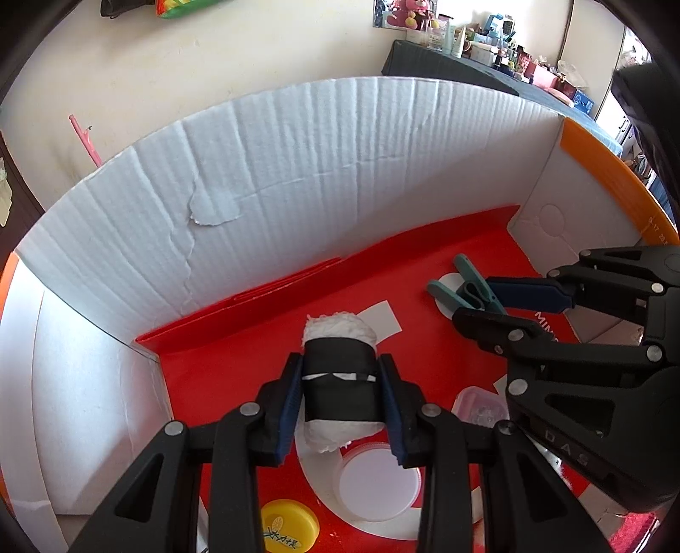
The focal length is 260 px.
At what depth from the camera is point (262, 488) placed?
97 millimetres

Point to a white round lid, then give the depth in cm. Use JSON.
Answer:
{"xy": [376, 480], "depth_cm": 9.1}

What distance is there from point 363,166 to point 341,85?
0.114ft

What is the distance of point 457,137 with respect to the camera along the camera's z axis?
92 mm

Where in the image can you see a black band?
[341, 382]

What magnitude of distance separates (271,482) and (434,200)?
0.162 m

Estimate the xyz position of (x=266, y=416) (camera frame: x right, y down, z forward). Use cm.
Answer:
(-2.4, 3.9, 7.5)

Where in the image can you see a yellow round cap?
[289,528]

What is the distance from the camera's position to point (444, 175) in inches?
4.30

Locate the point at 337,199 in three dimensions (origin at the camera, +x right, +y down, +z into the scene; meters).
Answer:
(-0.001, -0.038, 0.100)

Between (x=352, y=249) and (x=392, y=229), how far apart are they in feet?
0.076

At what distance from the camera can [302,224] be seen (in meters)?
0.103

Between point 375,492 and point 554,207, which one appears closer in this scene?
point 375,492

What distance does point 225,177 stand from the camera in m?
0.072

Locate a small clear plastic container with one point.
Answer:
(480, 406)

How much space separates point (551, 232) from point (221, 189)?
19.9 centimetres

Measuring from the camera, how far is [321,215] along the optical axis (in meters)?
0.103

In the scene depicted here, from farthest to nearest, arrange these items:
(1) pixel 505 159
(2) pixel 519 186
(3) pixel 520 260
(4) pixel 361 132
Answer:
(3) pixel 520 260 > (2) pixel 519 186 > (1) pixel 505 159 > (4) pixel 361 132

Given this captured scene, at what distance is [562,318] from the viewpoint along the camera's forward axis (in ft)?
0.449

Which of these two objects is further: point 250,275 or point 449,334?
point 449,334

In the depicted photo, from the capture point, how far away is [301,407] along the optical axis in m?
0.110
